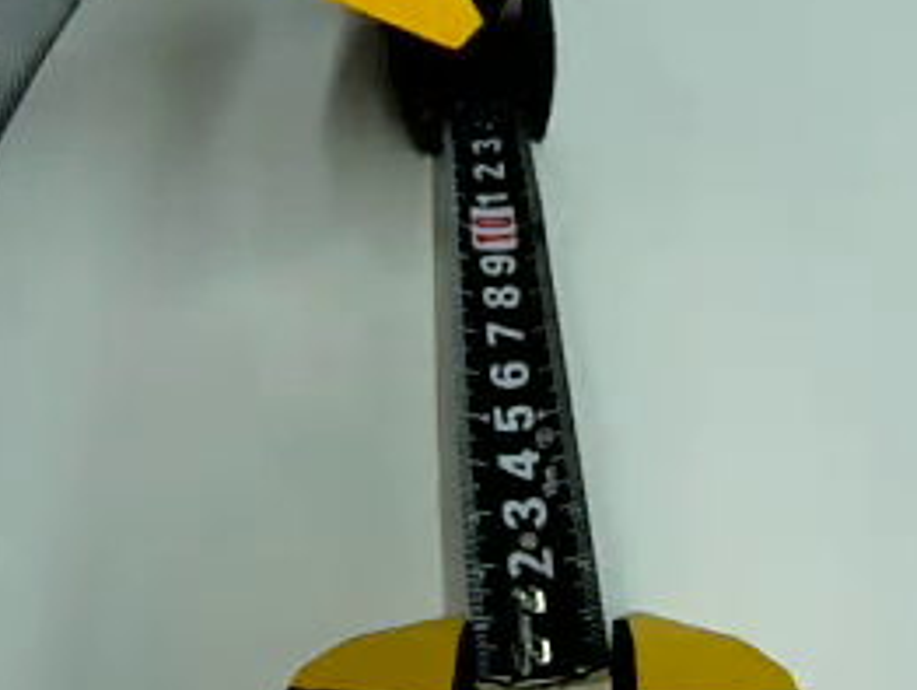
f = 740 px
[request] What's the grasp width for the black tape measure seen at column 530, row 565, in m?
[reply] 0.025 m.
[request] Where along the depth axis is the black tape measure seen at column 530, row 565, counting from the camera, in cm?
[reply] 11.9 cm.
